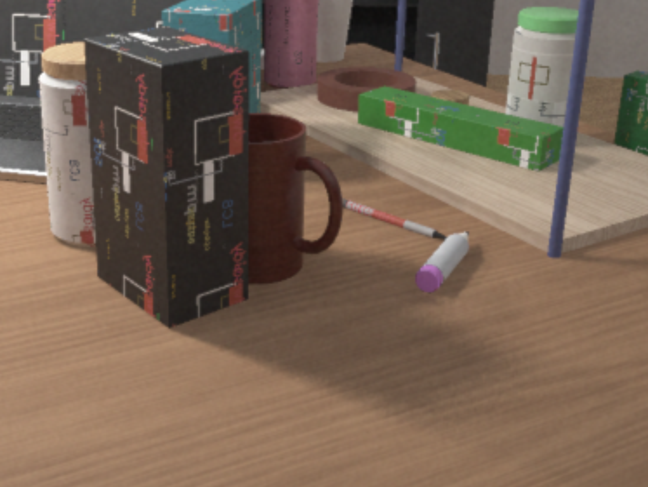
<question>Estimate the camera's range to the spot at (336, 7).</question>
<answer>about 128 cm</answer>
<question>From where the camera is, is the spot at (551, 240) the more distant one compared to the cup located at (332, 14)? Yes or no?</question>
<answer>no</answer>
<question>60 cm: is the spot at (30, 173) farther than that from the camera? Yes or no?</question>
<answer>yes</answer>
<question>What's the z-distance of the marker located at (442, 263) from the camera?</question>
<answer>about 70 cm</answer>
<question>What's the range from the camera to the spot at (110, 18)?</question>
<answer>about 100 cm</answer>
<question>Camera distance of the spot at (386, 79)?</question>
<answer>about 112 cm</answer>
<question>How far does the camera sit from the spot at (181, 66)?</question>
<answer>about 56 cm</answer>
<question>What is the Euclidean distance between the marker located at (442, 263) and the cup located at (332, 14)?</question>
<answer>about 68 cm</answer>
